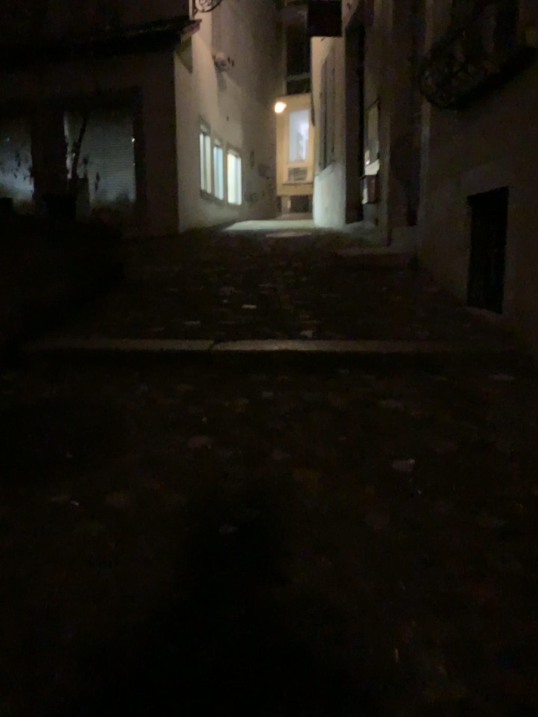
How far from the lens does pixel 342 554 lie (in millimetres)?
1848

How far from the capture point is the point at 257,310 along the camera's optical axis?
158 inches

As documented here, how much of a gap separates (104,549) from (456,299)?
3.21m

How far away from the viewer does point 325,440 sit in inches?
97.3

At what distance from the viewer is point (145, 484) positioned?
7.09 feet

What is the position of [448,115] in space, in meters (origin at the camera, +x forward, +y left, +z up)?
(4.41, -1.32, 1.73)

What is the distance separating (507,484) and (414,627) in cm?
79

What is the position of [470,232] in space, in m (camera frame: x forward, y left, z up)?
(4.14, -1.40, 0.81)

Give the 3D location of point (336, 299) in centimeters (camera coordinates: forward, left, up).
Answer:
(429, -49, 36)

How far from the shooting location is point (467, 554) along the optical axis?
1.83 meters

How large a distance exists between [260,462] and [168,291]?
249 centimetres

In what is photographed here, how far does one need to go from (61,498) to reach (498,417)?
71.3 inches

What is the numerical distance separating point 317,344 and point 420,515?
1505 millimetres

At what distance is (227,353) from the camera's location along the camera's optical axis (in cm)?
327

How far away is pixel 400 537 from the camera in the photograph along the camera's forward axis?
1.91m

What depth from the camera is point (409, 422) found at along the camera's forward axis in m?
2.59

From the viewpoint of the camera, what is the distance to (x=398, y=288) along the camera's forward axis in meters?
4.59
